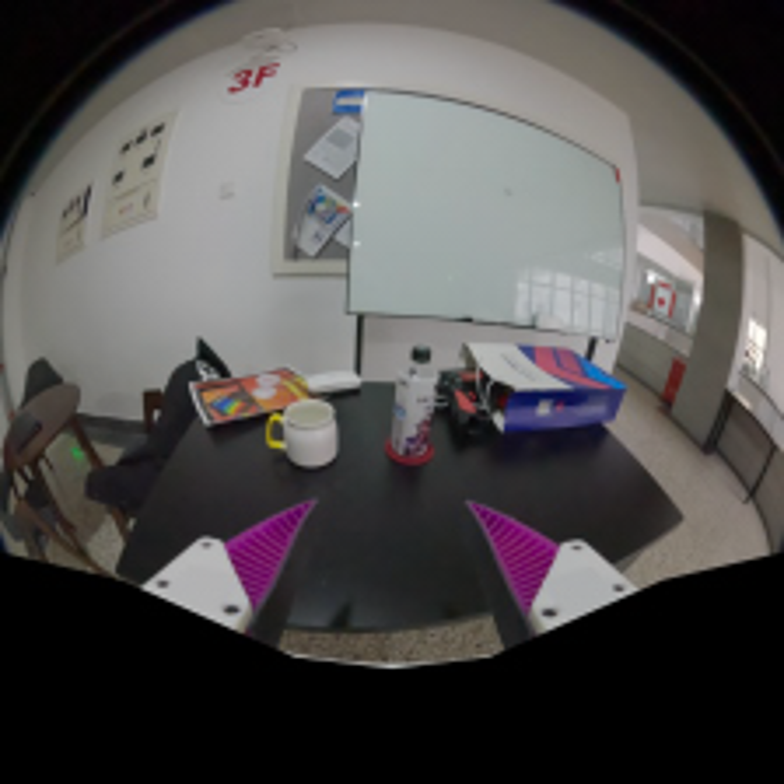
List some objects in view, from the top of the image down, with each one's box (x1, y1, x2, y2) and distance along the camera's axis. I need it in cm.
- whiteboard: [346, 91, 623, 340], 89.6 cm
- blue cardboard box: [462, 343, 626, 434], 59.3 cm
- bottle: [392, 346, 438, 458], 46.1 cm
- colorful magazine: [189, 368, 312, 427], 62.2 cm
- black red device: [438, 368, 494, 434], 59.7 cm
- white plastic object: [304, 371, 360, 392], 71.0 cm
- white mug: [266, 399, 340, 469], 45.2 cm
- white plastic object: [144, 539, 252, 630], 6.8 cm
- white plastic object: [528, 539, 637, 634], 7.0 cm

